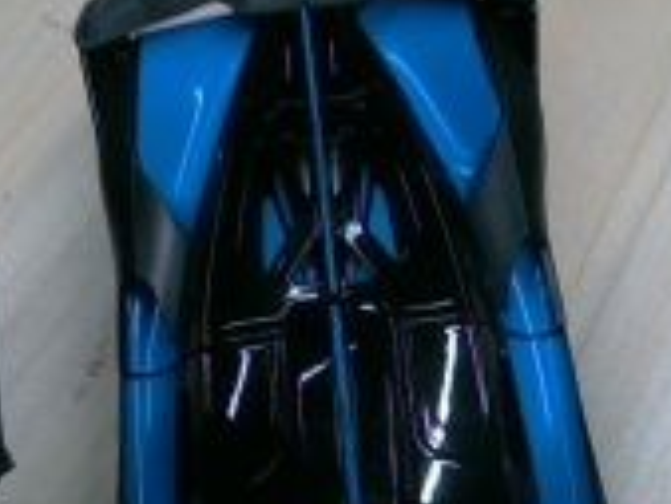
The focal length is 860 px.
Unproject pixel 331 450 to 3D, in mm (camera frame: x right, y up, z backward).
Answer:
(-1, -25, -107)

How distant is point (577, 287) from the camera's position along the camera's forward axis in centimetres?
14.7

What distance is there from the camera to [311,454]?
0.353ft

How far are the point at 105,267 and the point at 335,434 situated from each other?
0.063m

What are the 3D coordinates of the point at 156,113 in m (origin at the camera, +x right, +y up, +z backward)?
(-0.025, 0.019, -0.120)

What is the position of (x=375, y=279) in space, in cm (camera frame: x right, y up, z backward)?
(0.5, -0.4, -11.4)

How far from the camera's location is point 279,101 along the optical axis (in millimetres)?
120

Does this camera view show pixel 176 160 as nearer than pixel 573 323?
Yes

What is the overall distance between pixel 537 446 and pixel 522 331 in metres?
0.015

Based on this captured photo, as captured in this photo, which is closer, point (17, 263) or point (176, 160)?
point (176, 160)

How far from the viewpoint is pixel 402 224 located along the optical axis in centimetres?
11.7

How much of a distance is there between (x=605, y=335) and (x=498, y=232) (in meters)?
0.038

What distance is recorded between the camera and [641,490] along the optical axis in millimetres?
136

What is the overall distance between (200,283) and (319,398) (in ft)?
0.073

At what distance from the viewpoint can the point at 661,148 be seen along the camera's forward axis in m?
0.154

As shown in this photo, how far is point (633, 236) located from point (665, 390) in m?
0.026

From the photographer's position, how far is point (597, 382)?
142 millimetres

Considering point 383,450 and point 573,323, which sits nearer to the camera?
point 383,450

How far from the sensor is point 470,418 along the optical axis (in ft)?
0.363

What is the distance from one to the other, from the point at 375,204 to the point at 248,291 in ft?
0.068

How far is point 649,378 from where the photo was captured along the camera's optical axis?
0.141m
